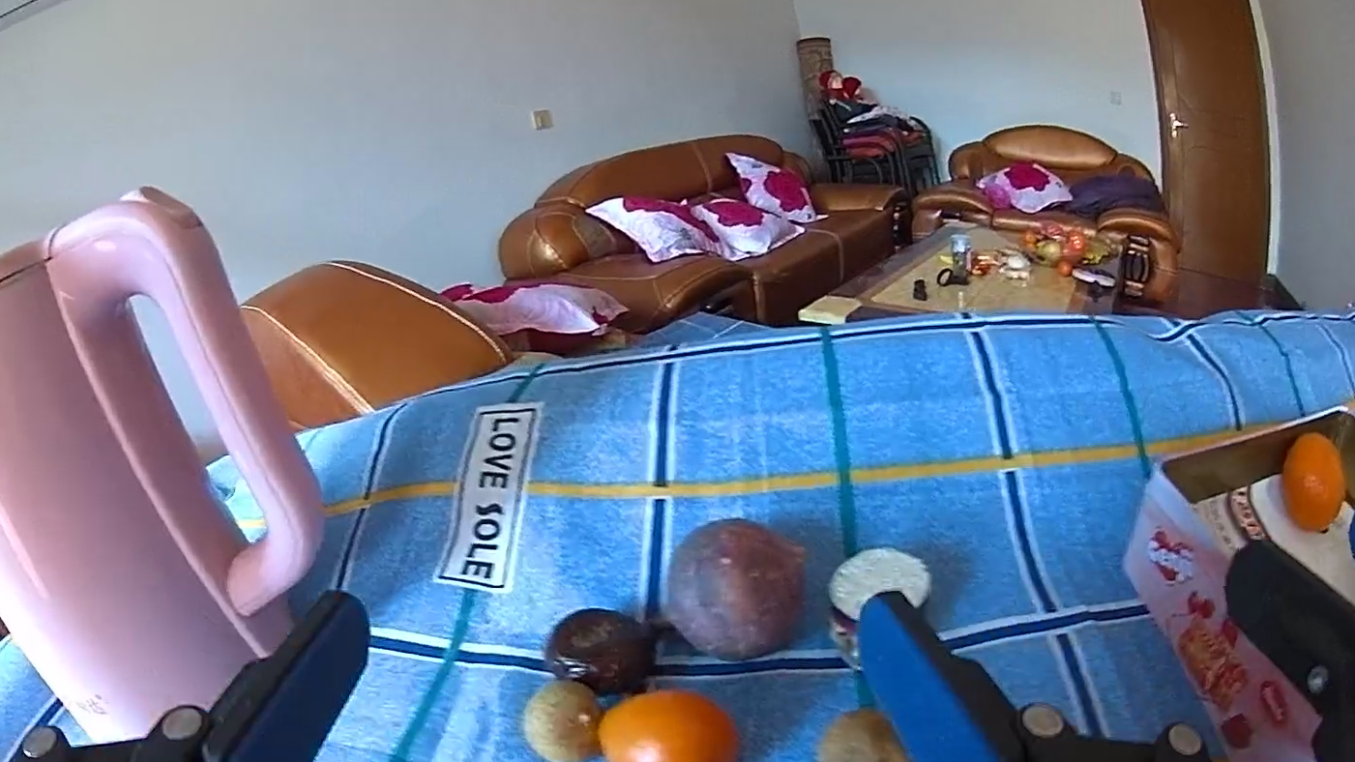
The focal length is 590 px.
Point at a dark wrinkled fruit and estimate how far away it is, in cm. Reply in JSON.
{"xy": [603, 650], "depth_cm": 18.9}
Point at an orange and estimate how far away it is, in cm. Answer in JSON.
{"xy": [673, 746], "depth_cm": 14.6}
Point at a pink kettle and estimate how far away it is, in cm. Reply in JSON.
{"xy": [135, 605], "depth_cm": 16.6}
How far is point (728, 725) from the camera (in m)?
0.15
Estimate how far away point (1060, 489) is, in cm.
20.3
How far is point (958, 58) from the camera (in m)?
2.88
